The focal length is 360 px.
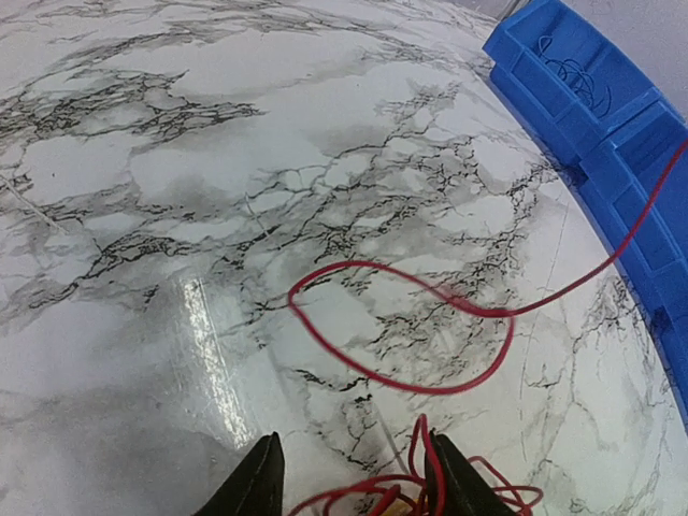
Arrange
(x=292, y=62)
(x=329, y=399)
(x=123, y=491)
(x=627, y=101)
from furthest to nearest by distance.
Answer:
(x=627, y=101), (x=292, y=62), (x=329, y=399), (x=123, y=491)

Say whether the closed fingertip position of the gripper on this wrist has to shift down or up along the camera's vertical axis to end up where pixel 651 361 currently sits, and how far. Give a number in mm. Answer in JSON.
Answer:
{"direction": "down", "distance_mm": 22}

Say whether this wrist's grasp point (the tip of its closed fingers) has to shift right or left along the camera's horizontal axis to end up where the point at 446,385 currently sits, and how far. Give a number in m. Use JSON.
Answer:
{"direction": "right", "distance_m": 0.038}

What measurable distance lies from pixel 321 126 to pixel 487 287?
0.122 metres

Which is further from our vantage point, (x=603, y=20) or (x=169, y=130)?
(x=603, y=20)

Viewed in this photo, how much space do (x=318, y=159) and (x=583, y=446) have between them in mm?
205

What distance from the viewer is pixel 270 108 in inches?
7.16

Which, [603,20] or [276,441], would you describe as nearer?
[276,441]

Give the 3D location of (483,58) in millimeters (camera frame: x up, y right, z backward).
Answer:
(241, 155, -358)

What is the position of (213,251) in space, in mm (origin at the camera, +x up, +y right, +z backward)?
(6, -52, -132)

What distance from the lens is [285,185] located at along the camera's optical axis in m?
0.160

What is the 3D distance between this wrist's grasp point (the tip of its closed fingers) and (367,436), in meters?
0.028

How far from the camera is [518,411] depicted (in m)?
0.146

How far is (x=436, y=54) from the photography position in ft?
1.005

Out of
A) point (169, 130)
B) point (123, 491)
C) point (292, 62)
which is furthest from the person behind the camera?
point (292, 62)

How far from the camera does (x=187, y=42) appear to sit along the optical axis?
189mm

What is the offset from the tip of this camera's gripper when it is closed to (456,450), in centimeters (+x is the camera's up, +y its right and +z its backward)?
(0.7, 2.5, 1.3)

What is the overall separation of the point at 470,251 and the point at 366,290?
0.068 m

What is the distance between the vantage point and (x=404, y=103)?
0.759 ft

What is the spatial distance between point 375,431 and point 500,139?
0.787 ft

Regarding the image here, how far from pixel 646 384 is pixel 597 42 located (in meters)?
0.402

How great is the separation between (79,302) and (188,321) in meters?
0.042

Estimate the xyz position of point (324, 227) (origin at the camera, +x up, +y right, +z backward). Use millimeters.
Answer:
(16, -11, -156)

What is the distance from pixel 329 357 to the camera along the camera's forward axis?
129mm

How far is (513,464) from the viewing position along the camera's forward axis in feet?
0.433

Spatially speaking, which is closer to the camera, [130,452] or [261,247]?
[130,452]

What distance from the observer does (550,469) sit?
0.448 ft
